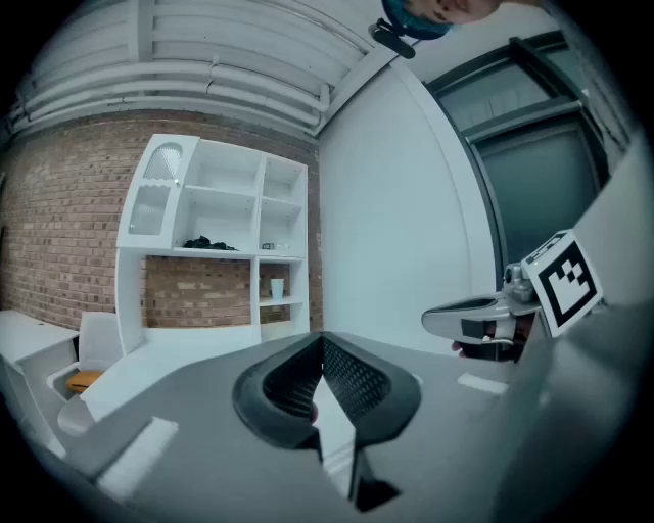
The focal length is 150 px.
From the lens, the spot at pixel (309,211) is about 136.7 centimeters away.
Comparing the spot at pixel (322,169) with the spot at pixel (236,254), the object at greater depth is the spot at pixel (322,169).
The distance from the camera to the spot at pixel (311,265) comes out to 131.8 centimeters.
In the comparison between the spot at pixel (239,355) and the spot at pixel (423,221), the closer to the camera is the spot at pixel (239,355).
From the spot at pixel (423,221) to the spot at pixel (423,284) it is 32.3 centimeters.
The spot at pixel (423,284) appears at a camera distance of 69.2 centimeters.
